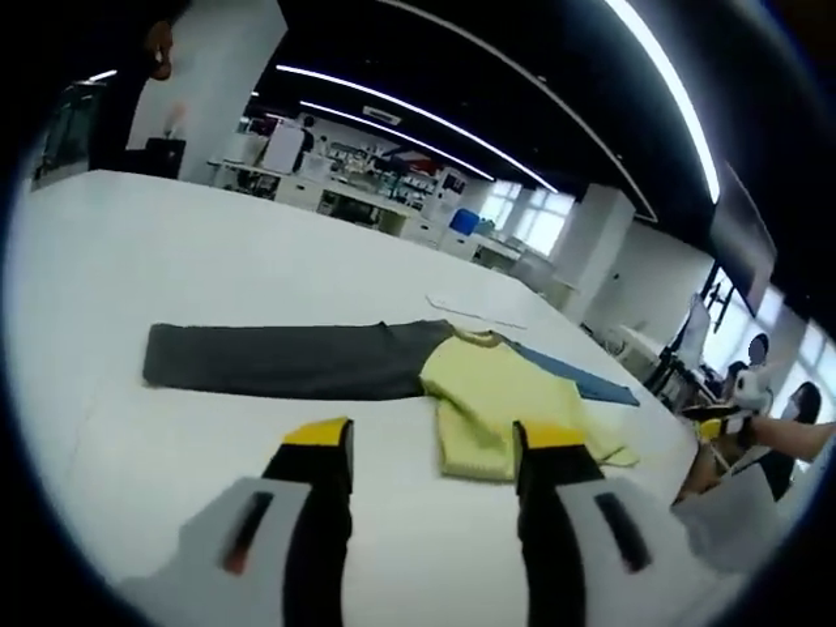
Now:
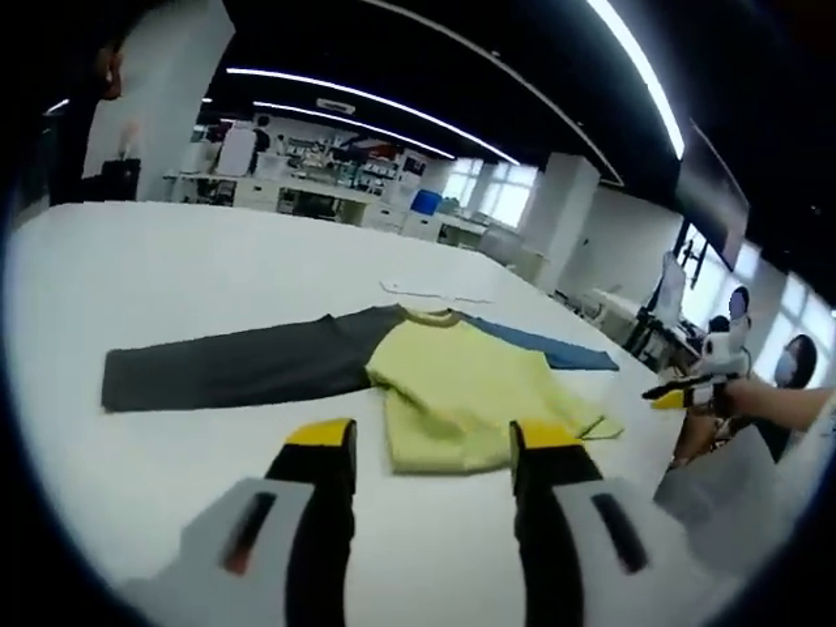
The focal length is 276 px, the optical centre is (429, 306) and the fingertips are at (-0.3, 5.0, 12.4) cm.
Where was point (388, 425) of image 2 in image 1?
[440, 431]
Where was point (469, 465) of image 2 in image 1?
[510, 473]
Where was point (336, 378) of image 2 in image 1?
[391, 383]
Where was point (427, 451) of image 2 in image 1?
[475, 458]
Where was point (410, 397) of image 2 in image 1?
[462, 409]
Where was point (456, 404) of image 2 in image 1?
[500, 419]
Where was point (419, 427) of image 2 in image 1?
[469, 436]
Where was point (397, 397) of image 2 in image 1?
[449, 407]
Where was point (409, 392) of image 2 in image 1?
[461, 404]
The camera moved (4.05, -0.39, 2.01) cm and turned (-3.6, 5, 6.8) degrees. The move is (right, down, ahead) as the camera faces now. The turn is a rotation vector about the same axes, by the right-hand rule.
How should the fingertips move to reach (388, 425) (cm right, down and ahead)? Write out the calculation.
In image 1: (440, 431)
Lens distortion: too large to triangulate
Estimated depth ~ 24.5 cm
Right of the camera ~ -4.0 cm
Down from the camera ~ 11.3 cm
Offset = (right, down, depth) - fingertips = (-4.0, 11.3, 24.5) - (-0.3, 5.0, 12.4) = (-3.7, 6.3, 12.1) cm
Between the fingers? no
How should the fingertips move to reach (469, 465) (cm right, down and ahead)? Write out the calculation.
In image 1: (510, 473)
Lens distortion: too large to triangulate
Estimated depth ~ 22.4 cm
Right of the camera ~ 3.6 cm
Down from the camera ~ 14.8 cm
Offset = (right, down, depth) - fingertips = (3.6, 14.8, 22.4) - (-0.3, 5.0, 12.4) = (3.9, 9.8, 10.0) cm
Between the fingers? no
